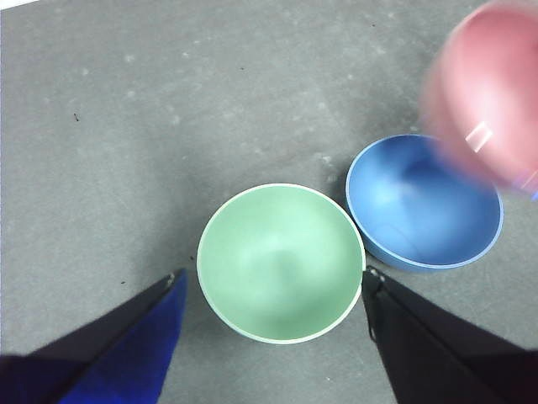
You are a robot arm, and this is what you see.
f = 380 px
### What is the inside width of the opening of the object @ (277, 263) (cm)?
14

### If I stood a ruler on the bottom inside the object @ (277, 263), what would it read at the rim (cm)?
7

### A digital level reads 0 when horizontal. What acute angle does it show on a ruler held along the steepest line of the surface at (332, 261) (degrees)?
57

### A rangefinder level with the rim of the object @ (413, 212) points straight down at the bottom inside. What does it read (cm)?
7

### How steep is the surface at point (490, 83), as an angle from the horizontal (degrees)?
37

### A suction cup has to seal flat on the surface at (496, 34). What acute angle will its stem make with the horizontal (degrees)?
20

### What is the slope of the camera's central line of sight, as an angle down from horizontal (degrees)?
60

